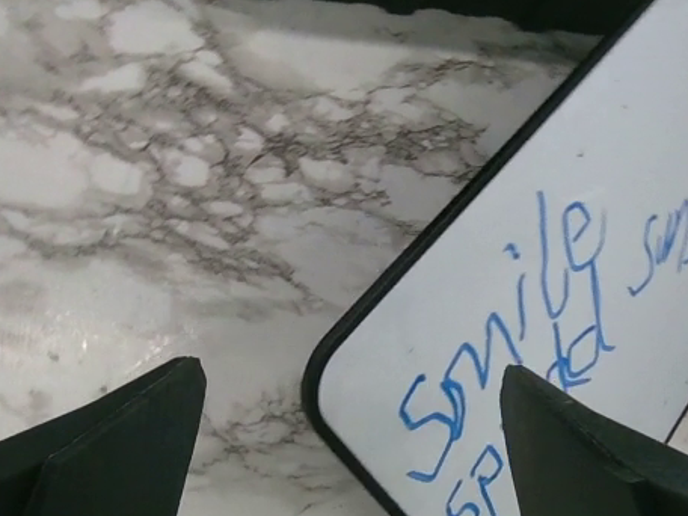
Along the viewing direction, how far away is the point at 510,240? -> about 26.0 centimeters
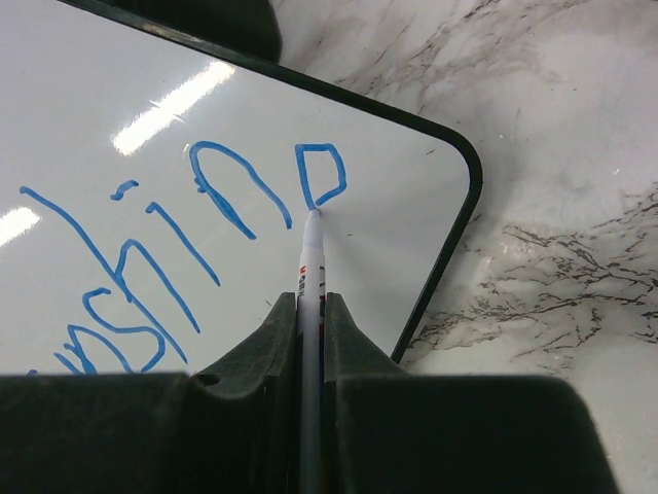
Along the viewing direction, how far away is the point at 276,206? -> about 18.1 centimeters
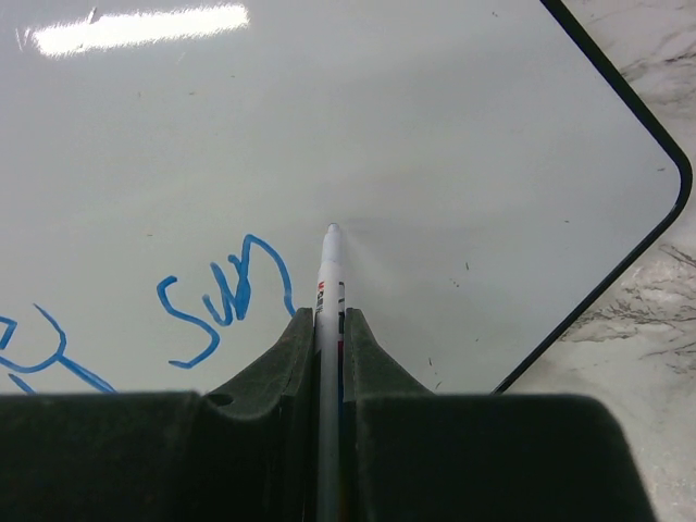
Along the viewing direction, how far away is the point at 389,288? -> about 20.9 centimeters
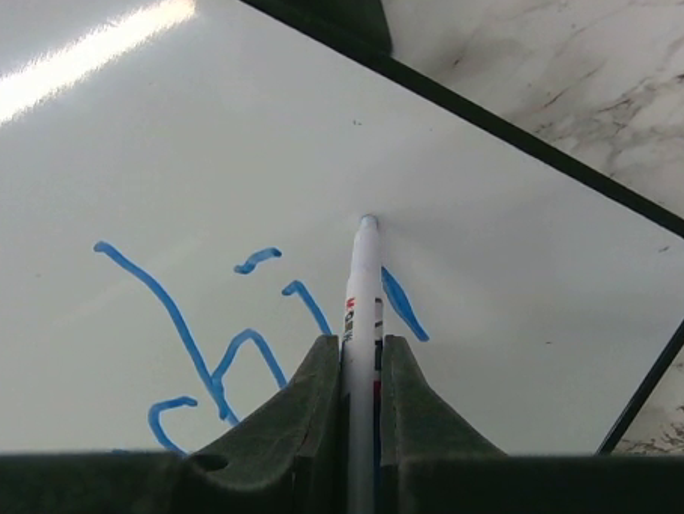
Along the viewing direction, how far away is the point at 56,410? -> about 19.7 centimeters
